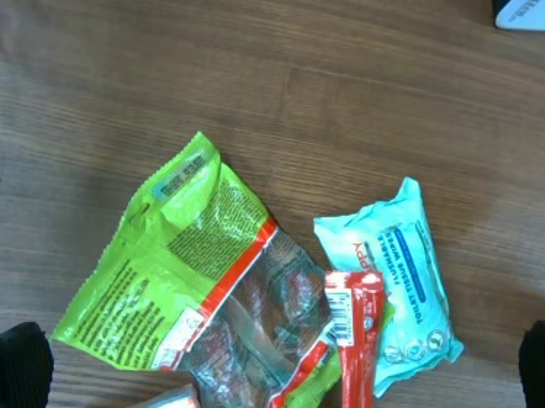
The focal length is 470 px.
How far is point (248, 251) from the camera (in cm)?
28.7
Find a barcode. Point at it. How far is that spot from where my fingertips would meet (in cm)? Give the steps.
Where the fingertips would meet: at (284, 349), depth ≈ 9.5 cm
Barcode: at (337, 296), depth ≈ 28.0 cm
Forward = object depth - fingertip depth = 28.0 - 9.5 = 18.5 cm
Right of the fingertips ≈ 3.0 cm
Down from the fingertips ≈ 3.4 cm
Straight-line distance = √(forward² + right² + down²) = √(18.5² + 3.0² + 3.4²) = 19.0 cm
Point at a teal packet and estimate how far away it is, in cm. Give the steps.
Position in the image: (376, 239)
Opposite edges: (365, 205), (426, 368)
Apparent size = √((426 - 365)² + (368 - 205)²) = 174 px
True size ≈ 11.1 cm
Distance = focal length × true size / apparent size = 470 × 11.1 / 174 = 30.0 cm
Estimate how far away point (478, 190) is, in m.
0.36
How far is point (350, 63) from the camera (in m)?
0.35
